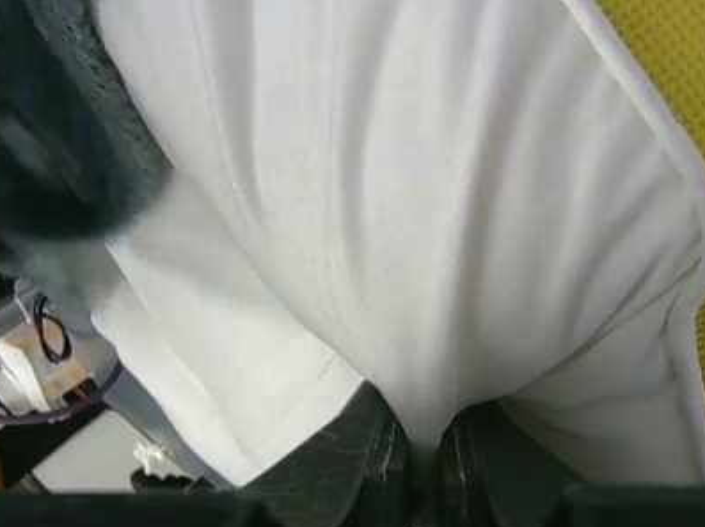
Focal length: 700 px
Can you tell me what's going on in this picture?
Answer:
A dark gripper pinches white cloth into folds, with a textured yellow surface at the right and a blurry dark object and some cluttered items, including cords, at the left.
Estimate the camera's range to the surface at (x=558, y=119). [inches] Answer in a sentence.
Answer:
The camera is 4.0 inches from the surface at (x=558, y=119).
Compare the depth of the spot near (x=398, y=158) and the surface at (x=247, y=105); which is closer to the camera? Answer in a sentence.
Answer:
The spot near (x=398, y=158) is closest.
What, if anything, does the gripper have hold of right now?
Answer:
It is pinching a piece of white fabric between its dark fingers.
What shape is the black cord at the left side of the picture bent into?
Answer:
A rounded loop
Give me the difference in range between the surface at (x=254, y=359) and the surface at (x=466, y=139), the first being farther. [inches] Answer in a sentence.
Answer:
The gap is 4.2 inches.
